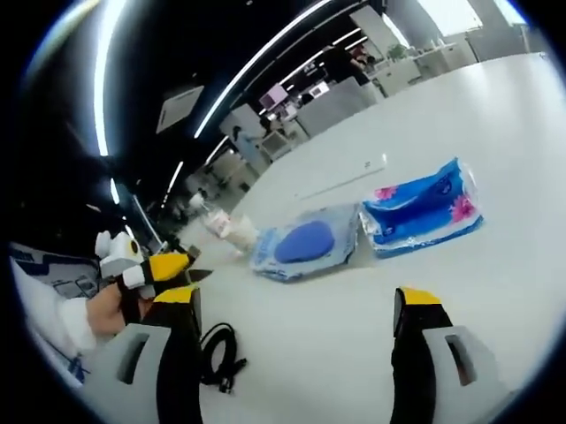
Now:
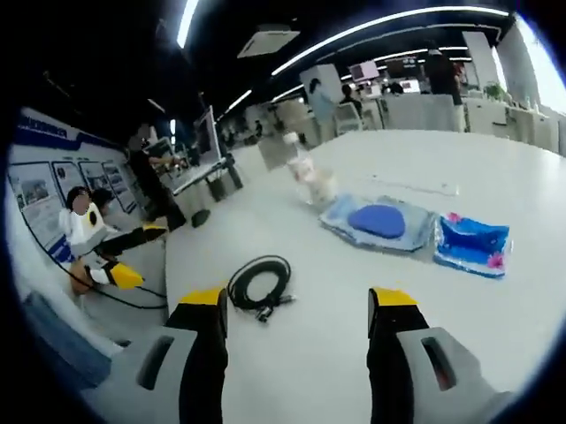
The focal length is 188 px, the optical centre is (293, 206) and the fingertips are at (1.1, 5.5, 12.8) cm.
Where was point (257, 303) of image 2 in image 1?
[216, 376]
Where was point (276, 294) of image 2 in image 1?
[228, 362]
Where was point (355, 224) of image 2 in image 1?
[283, 259]
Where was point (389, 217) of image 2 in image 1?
[314, 233]
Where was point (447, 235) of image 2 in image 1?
[384, 218]
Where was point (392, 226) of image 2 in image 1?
[319, 242]
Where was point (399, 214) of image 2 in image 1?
[323, 224]
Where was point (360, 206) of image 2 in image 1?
[284, 236]
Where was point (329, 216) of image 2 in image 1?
[258, 261]
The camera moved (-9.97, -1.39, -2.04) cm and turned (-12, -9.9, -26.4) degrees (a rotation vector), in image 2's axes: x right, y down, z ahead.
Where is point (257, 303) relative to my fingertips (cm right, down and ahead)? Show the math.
Match in image 1: (216, 376)
Lens distortion: too large to triangulate
Estimated depth ~ 23.3 cm
Right of the camera ~ -5.0 cm
Down from the camera ~ 13.5 cm
From the fingertips = (right, down, depth) - fingertips = (-5.0, 13.5, 23.3) - (1.1, 5.5, 12.8) = (-6.1, 8.0, 10.5) cm
Between the fingers? no
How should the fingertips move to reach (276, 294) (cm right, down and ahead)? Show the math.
Match in image 1: (228, 362)
Lens distortion: too large to triangulate
Estimated depth ~ 23.8 cm
Right of the camera ~ -2.3 cm
Down from the camera ~ 12.2 cm
From the fingertips = (right, down, depth) - fingertips = (-2.3, 12.2, 23.8) - (1.1, 5.5, 12.8) = (-3.4, 6.7, 11.0) cm
Between the fingers? no
